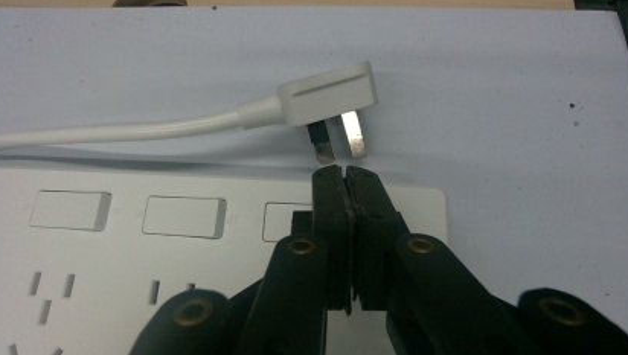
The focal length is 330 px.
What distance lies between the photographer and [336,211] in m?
0.080

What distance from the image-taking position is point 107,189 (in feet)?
0.402

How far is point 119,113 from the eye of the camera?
159mm

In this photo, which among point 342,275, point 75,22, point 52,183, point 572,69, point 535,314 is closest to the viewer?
point 535,314

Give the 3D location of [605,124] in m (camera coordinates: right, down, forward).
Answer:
(0.126, -0.023, 0.142)

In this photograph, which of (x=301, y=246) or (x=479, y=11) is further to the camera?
(x=479, y=11)

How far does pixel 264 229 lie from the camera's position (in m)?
0.115

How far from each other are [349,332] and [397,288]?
2.8cm

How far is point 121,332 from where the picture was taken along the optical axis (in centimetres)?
11.0

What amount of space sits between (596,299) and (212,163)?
0.536 feet

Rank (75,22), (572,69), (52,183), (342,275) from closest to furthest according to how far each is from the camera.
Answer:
(342,275) → (52,183) → (572,69) → (75,22)

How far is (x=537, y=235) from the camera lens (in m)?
0.133

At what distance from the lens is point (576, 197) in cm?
13.6

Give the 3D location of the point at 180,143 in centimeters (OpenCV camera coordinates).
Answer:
(-6.1, -1.5, 15.2)

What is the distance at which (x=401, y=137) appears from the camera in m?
0.147

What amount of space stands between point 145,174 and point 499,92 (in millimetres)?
154

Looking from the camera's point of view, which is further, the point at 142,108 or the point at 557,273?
the point at 142,108

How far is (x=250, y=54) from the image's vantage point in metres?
0.162

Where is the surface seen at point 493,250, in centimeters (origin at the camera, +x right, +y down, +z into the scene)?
(7.2, 2.9, 13.3)

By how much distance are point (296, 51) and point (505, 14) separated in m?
0.103

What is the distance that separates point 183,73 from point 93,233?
8.5cm

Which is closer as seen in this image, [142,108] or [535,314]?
[535,314]

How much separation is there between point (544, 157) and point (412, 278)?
11.6 centimetres
